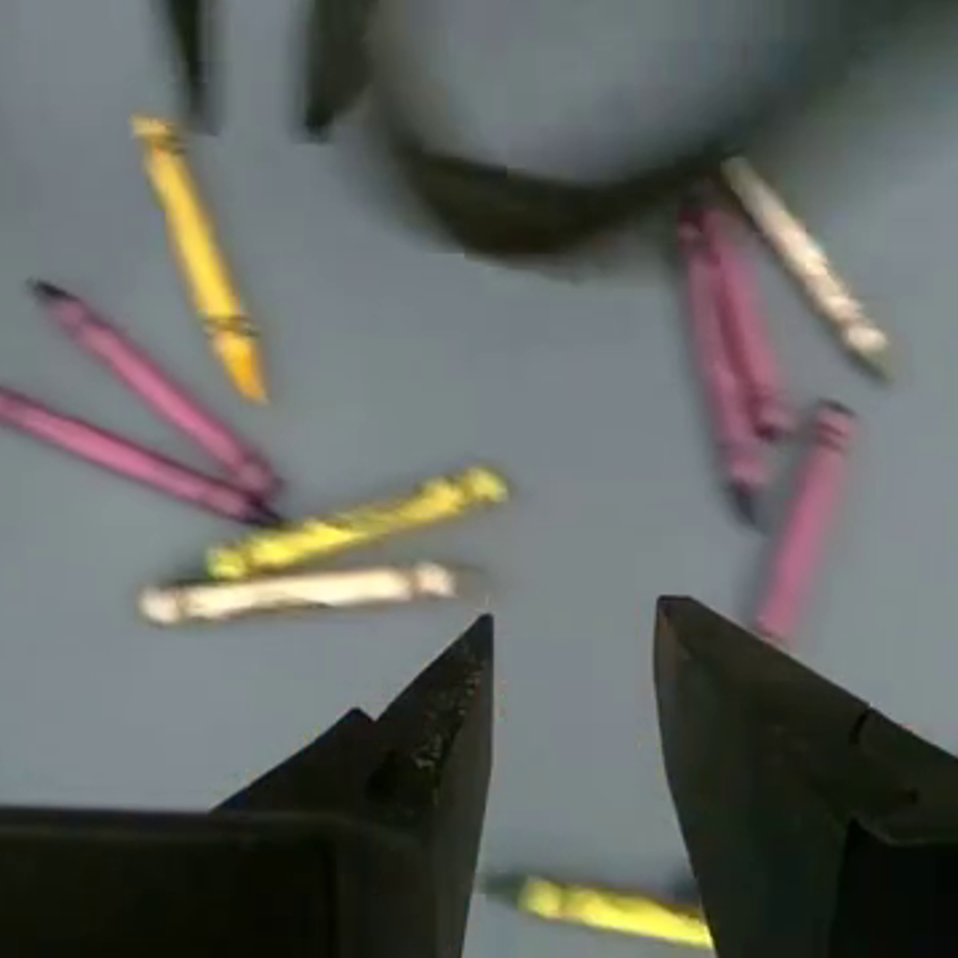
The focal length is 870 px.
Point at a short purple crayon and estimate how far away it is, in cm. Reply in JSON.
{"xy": [727, 401], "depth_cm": 24.3}
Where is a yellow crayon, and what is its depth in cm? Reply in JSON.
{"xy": [225, 318], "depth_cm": 24.1}
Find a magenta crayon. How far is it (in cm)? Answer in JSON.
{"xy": [12, 409], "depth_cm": 23.3}
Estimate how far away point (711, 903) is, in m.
0.085
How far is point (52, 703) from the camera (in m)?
0.225
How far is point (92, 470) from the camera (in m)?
0.237
